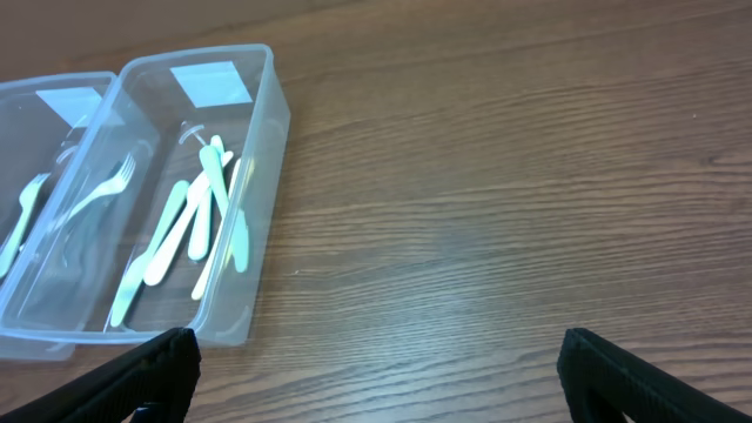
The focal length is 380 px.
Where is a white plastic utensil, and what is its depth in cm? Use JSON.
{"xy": [132, 280], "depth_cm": 40.7}
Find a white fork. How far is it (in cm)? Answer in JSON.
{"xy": [27, 199], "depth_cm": 48.2}
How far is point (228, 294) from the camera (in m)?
0.323
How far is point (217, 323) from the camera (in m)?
0.309
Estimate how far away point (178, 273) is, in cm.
40.2
